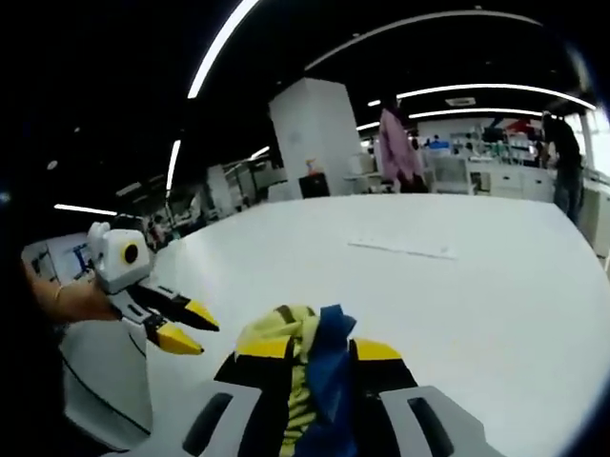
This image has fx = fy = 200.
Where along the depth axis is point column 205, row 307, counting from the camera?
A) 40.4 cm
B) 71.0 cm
A
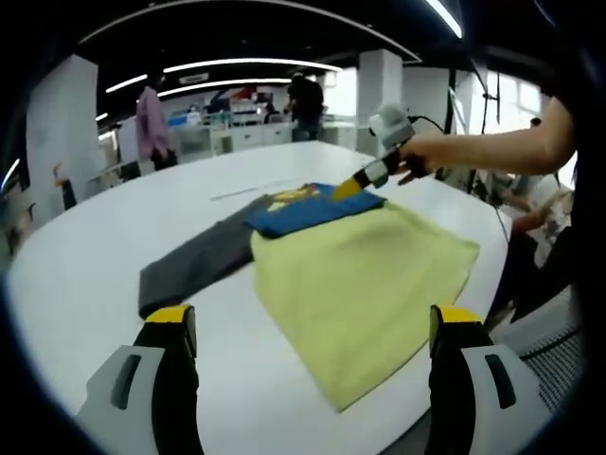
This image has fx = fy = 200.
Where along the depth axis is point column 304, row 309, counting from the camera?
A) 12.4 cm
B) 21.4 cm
B
